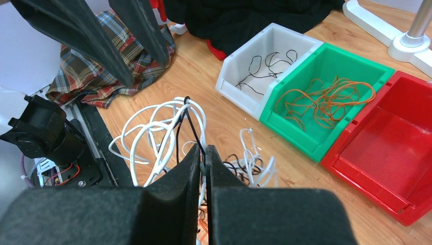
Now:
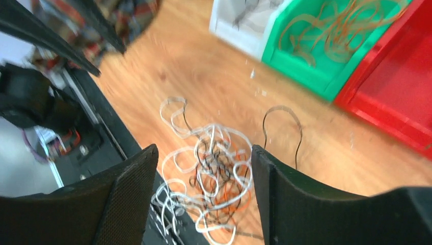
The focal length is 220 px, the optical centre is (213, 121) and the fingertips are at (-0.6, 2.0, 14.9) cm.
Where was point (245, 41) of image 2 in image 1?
[246, 101]
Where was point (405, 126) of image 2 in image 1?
[381, 191]
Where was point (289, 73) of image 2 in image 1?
[282, 133]
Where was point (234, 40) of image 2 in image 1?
[237, 99]
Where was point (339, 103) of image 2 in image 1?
[325, 164]
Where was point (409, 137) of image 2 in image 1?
[385, 202]
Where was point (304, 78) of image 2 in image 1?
[295, 139]
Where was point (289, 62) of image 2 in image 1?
[283, 124]
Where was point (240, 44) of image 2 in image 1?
[242, 103]
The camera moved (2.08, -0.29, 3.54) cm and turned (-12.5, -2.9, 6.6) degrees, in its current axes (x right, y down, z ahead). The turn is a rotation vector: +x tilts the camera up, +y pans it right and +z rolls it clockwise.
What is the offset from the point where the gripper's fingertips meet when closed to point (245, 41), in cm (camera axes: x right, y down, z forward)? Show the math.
In image 1: (246, 101)
Lens distortion: small
Without the rotation = (246, 101) rotated by (12.5, 2.9, -6.6) degrees = (254, 46)
Shift in x = 254 - 245 = 9 px, too small to triangulate
Estimated depth: about 34.9 cm
Right of the camera = (x - centre x) * depth / focal length = (245 - 213) * 34.9 / 220 = 5.1 cm
Down from the camera = (y - centre y) * depth / focal length = (41 - 121) * 34.9 / 220 = -12.7 cm
Offset = (right, down, depth) - fingertips = (5.1, -12.7, 34.9) - (-0.6, 2.0, 14.9) = (5.7, -14.7, 20.0) cm
Is that point where the fingertips would close? no
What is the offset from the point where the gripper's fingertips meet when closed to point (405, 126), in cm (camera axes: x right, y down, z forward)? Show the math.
In image 1: (381, 191)
Lens distortion: small
Without the rotation = (381, 191) rotated by (12.5, 2.9, -6.6) degrees = (397, 123)
Shift in x = 397 - 405 = -8 px, too small to triangulate
Estimated depth: about 24.1 cm
Right of the camera: about 21.3 cm
Down from the camera: about 0.6 cm
Offset = (right, down, depth) - fingertips = (21.3, 0.6, 24.1) - (-0.6, 2.0, 14.9) = (21.9, -1.4, 9.2) cm
Is that point where the fingertips would close? no
